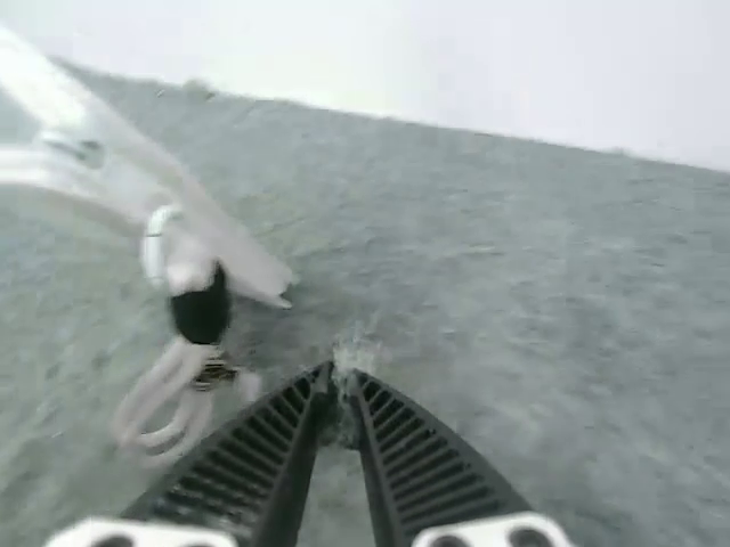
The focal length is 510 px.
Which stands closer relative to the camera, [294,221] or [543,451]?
[543,451]

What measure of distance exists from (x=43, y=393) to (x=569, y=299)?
0.271 metres

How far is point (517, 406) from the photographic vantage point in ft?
0.765

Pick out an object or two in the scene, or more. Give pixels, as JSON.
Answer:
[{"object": "strap", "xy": [172, 400]}]

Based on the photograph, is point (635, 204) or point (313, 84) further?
point (313, 84)

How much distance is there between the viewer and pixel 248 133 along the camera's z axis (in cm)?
41.9

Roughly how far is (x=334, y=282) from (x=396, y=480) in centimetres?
20.9

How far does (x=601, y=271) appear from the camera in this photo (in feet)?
0.948

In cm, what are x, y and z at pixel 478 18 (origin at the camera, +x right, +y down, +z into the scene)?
(7.1, -17.8, 35.9)

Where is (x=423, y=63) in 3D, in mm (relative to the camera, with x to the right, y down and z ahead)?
(37, -161, 394)

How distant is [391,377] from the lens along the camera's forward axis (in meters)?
0.248

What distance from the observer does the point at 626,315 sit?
266 millimetres

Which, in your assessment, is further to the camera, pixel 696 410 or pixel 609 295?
pixel 609 295

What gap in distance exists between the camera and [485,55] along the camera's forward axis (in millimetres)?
372

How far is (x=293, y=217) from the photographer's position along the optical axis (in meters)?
0.338

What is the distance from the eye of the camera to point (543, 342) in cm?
25.7

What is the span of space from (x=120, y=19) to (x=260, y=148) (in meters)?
0.222
